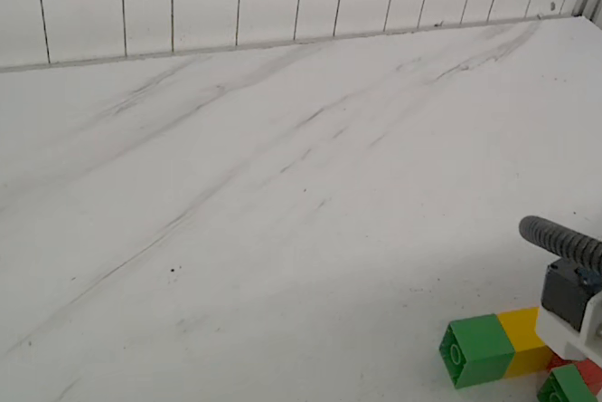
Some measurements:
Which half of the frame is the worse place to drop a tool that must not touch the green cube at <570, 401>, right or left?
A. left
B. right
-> B
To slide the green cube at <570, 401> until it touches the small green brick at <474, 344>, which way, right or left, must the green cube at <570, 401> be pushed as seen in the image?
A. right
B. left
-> B
